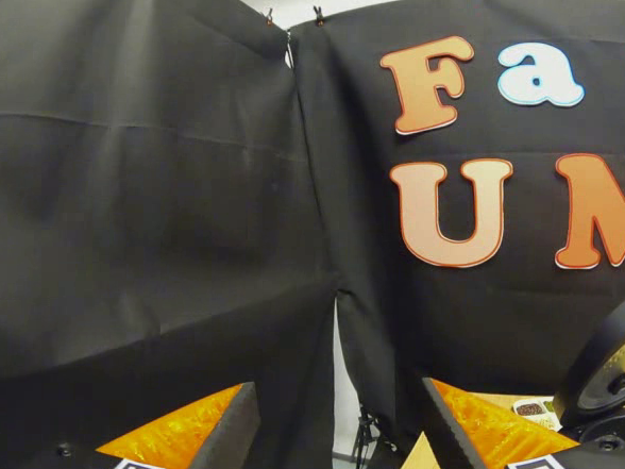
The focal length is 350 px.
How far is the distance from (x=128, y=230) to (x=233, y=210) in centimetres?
25.4

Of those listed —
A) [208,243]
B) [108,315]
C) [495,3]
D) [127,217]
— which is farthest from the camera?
[495,3]

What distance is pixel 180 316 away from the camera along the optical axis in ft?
1.693

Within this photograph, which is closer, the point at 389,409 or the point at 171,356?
the point at 171,356

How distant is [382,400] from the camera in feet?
3.478

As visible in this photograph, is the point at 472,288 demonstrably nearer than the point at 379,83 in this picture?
Yes

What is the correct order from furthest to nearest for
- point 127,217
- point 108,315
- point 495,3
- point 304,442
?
point 304,442 → point 495,3 → point 127,217 → point 108,315

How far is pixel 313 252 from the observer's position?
0.922 m

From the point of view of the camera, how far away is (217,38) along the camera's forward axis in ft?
2.300

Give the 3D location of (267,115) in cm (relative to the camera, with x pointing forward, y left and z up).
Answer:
(85.5, 12.4, 36.2)

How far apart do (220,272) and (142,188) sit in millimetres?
229

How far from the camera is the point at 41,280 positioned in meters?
0.332

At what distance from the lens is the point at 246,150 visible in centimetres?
74.9

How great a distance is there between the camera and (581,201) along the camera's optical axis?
631 mm

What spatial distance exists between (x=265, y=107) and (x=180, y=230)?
0.491 metres

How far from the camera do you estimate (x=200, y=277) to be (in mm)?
574

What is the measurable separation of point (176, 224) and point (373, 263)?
2.050 ft

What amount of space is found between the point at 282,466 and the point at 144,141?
4.114ft

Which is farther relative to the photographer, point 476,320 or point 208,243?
point 476,320

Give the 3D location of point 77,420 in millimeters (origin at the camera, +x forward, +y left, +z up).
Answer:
(322, 339, -291)

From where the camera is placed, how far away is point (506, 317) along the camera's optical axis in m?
0.760

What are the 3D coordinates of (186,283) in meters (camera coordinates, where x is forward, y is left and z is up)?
(0.544, 0.215, -0.093)

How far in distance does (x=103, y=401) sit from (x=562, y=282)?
984 mm
